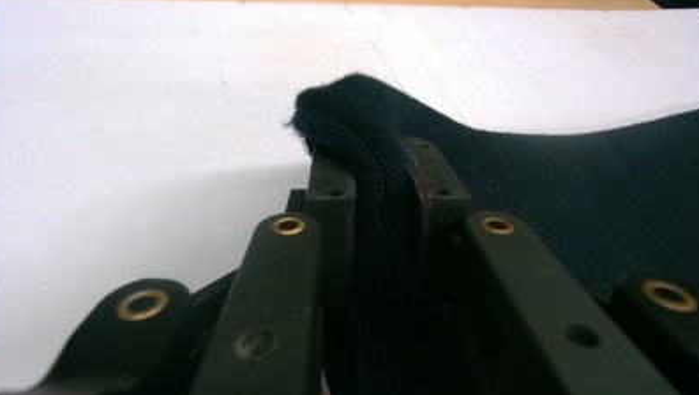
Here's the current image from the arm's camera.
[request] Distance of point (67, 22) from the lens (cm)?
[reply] Around 20.9 cm.
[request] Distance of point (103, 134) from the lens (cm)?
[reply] Around 17.2 cm.
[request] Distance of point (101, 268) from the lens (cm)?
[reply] Around 13.8 cm.
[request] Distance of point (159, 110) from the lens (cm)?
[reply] Around 18.9 cm.
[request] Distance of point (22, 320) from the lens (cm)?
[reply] Around 12.3 cm.
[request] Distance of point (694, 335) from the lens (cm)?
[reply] Around 5.3 cm.
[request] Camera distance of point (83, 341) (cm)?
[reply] Maybe 5.4 cm.
